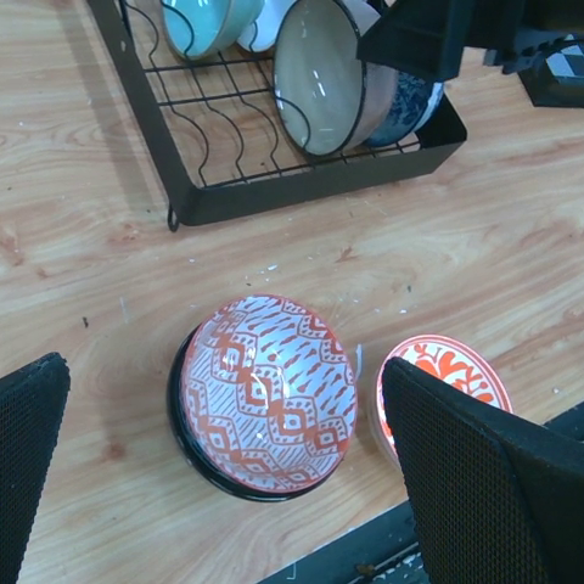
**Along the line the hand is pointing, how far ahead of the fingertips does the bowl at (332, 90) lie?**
About 352 millimetres.

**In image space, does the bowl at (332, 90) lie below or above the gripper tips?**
Above.

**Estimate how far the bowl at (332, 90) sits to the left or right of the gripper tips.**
Right 87 millimetres.

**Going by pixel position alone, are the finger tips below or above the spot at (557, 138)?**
Below.

